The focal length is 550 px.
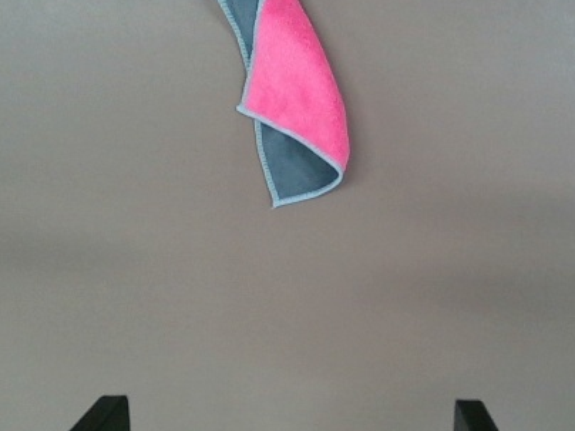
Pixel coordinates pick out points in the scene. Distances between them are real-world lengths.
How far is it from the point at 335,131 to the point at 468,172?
146 millimetres

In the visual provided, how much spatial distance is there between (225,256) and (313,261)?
0.093 m

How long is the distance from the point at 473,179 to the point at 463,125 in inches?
2.24

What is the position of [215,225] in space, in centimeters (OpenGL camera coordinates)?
(-7.4, -1.0, -58.1)

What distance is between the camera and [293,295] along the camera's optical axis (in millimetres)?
596

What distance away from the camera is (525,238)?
1.851ft

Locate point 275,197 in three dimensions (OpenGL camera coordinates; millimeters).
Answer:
(-12, 19, -568)

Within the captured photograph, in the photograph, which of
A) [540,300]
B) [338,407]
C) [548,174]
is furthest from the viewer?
[338,407]

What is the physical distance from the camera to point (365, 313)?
1.960 feet

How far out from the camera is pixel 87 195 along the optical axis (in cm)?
58.0

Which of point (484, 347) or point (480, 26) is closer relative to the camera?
point (480, 26)

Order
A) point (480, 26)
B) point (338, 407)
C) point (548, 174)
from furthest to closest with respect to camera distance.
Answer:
point (338, 407) > point (548, 174) > point (480, 26)

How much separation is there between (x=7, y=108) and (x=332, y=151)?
32.2 cm

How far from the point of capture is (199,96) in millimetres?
547

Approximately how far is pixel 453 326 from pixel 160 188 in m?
0.347

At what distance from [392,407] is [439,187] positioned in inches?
10.34

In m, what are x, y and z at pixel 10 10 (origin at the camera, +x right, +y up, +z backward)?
(-0.260, 0.193, -0.536)

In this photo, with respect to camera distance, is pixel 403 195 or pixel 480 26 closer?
pixel 480 26

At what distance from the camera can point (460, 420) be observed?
137mm

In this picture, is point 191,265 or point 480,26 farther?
point 191,265

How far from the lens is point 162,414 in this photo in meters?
0.646

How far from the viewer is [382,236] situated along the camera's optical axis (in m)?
0.573

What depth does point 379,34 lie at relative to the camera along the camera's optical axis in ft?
1.707
